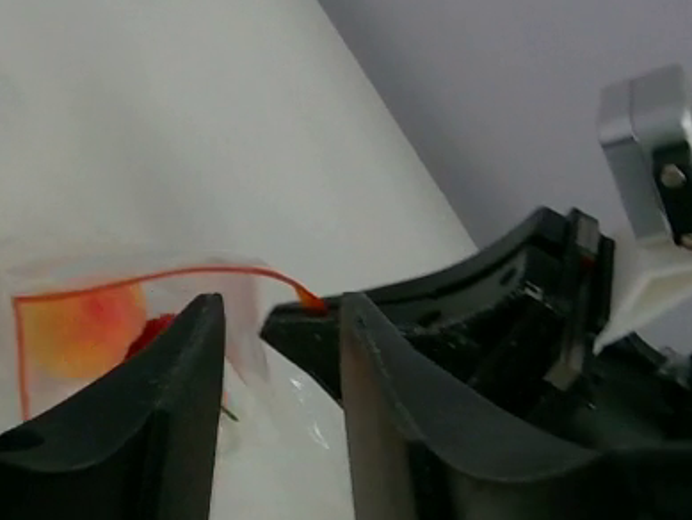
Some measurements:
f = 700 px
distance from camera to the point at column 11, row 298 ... 441 mm
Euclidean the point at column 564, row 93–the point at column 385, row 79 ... 183 mm
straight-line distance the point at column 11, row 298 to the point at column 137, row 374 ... 395 mm
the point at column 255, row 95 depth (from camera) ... 625 mm
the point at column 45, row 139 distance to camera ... 486 mm
